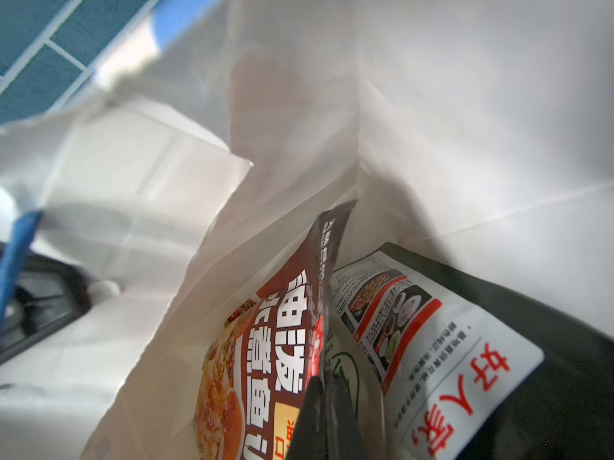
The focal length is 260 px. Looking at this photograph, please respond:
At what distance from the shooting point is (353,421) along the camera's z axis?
0.069 m

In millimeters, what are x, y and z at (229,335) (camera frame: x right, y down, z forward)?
(-49, 63, 164)

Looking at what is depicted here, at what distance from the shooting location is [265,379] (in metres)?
0.124

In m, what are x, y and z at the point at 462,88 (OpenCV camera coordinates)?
(0.042, -0.036, 0.069)

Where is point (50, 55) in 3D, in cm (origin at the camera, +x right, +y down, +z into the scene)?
(-29.2, -18.6, 31.1)

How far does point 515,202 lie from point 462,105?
0.106 feet

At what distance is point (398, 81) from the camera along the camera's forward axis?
82 mm

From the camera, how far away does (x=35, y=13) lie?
0.283 meters

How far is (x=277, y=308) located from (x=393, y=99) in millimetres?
100

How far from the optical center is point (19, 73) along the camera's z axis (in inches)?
12.22

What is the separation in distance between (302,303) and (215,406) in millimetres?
104

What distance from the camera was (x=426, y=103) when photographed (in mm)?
81

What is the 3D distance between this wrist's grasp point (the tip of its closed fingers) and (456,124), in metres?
0.094

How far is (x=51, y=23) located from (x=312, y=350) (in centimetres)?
41.9

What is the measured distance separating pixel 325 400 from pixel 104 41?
43.3cm

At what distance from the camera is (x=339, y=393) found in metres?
0.079

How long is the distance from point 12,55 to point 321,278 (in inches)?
16.66

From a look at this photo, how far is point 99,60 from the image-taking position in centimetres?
33.1

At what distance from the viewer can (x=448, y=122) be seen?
0.261 ft

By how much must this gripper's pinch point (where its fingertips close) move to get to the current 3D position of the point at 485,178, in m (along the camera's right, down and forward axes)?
(0.053, -0.068, -0.013)
